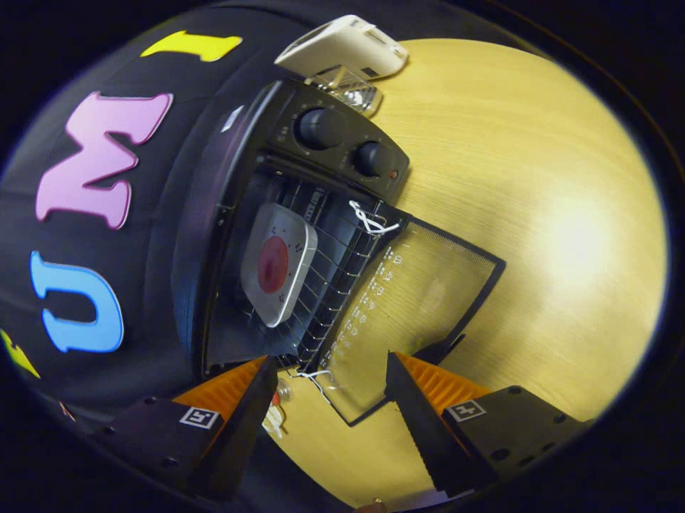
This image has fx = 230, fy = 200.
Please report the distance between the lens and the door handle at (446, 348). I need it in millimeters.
194 millimeters.
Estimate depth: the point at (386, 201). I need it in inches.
8.6 inches.
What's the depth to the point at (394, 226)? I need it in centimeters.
20.3 centimeters.
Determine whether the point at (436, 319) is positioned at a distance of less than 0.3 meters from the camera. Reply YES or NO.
YES.
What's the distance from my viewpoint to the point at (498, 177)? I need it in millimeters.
188 millimeters.
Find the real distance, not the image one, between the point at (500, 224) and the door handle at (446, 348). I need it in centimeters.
15.1 centimeters.
